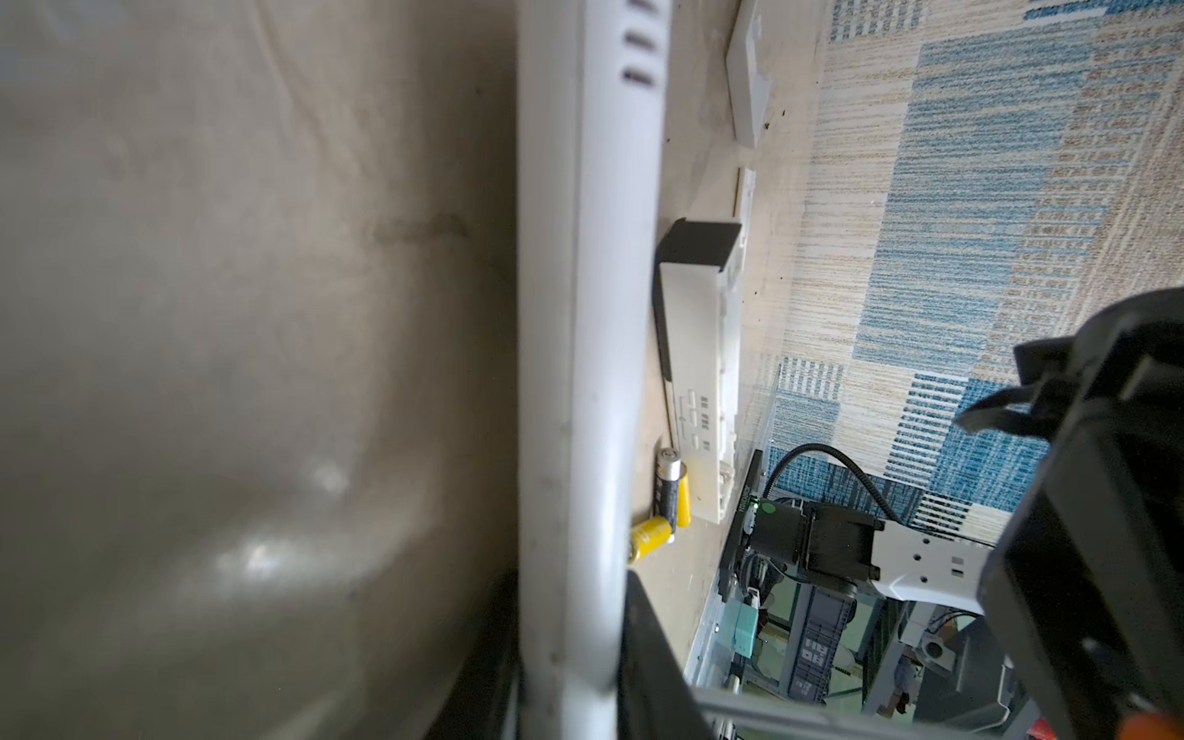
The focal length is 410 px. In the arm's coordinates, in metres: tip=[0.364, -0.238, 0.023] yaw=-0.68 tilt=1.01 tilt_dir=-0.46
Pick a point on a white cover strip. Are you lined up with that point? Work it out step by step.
White cover strip: at (750, 78)
Spot straight below the gripper: (526, 576)
Gap right in the image ~ 0.147 m
Gap up in the image ~ 0.134 m
Image right, in the arm's axes = (cos(yaw), sin(yaw)) = (cos(-0.68), sin(-0.68)) = (0.778, -0.629)
Image up, in the arm's axes = (-sin(yaw), cos(yaw)) = (0.629, 0.778)
Move = gap right * image right + gap up * image up = 0.147 * (0.778, -0.629) + 0.134 * (0.629, 0.778) = (0.199, 0.012) m
Target = tip + move = (0.364, -0.238) + (0.199, 0.012) = (0.563, -0.226) m
Length of the move = sqrt(0.199**2 + 0.012**2) = 0.199 m
Lined up (within 0.02 m)? 0.199 >= 0.02, so no
